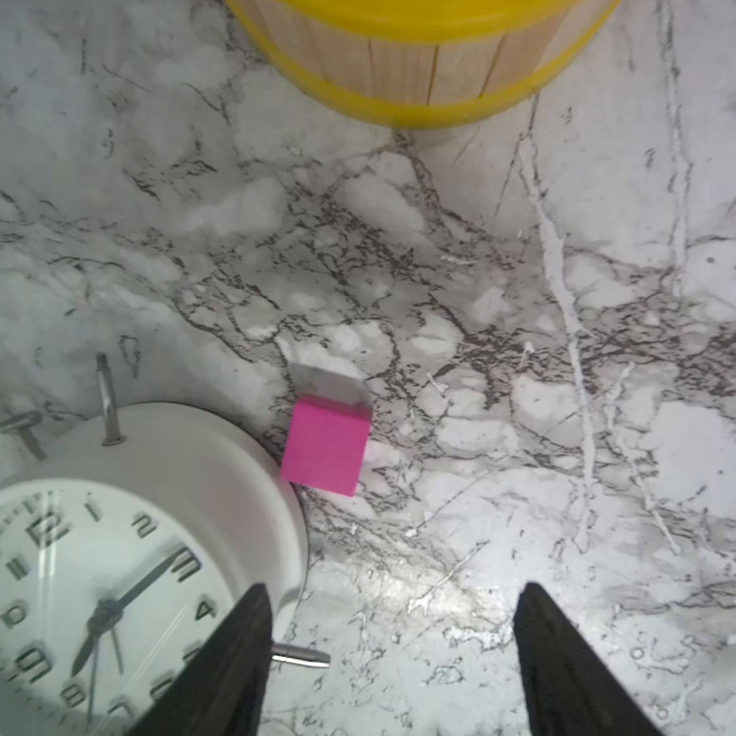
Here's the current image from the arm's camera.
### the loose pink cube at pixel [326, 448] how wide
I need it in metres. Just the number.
0.029

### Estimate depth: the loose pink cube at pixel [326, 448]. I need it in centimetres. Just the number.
15.9

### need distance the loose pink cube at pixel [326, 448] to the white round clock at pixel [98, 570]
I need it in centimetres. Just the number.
8.2

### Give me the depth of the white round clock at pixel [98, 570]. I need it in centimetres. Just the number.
13.6

